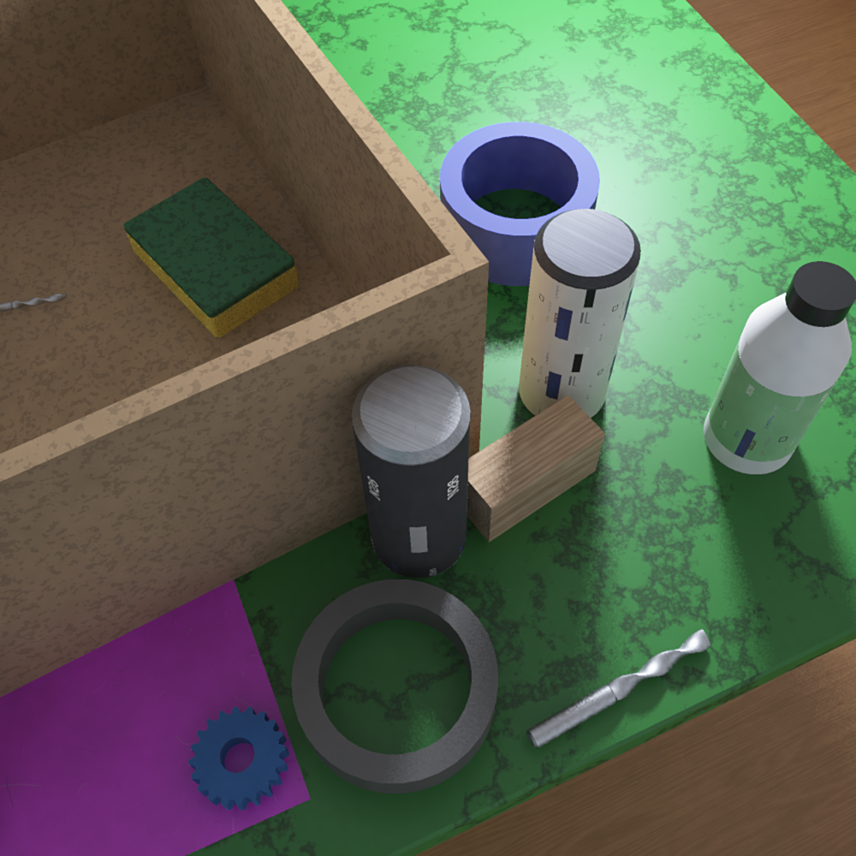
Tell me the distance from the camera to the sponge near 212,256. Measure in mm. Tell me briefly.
Looks like 612 mm.
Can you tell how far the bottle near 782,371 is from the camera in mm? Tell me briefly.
Its depth is about 475 mm.
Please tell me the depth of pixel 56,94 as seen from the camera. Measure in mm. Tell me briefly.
It's about 684 mm away.
